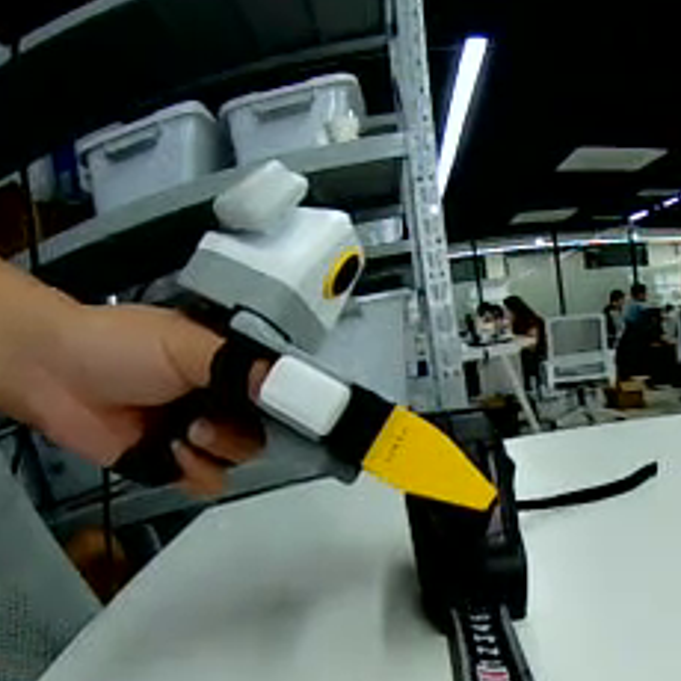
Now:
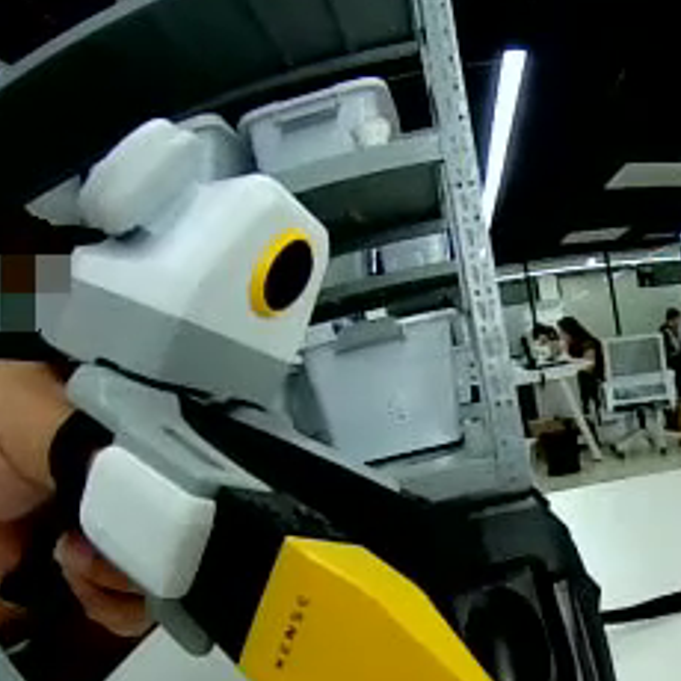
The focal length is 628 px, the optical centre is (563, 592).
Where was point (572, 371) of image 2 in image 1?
[515, 349]
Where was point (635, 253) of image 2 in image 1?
[582, 234]
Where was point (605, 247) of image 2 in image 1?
[553, 227]
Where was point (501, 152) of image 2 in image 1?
[457, 132]
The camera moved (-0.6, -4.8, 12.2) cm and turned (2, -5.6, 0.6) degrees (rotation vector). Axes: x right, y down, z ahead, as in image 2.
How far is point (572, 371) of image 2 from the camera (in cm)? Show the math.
Match in image 1: (515, 349)
Lens distortion: too large to triangulate
Depth by eye ≈ 401.5 cm
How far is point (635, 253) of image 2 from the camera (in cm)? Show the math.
Match in image 1: (582, 234)
Lens distortion: too large to triangulate
Depth by eye ≈ 523.9 cm
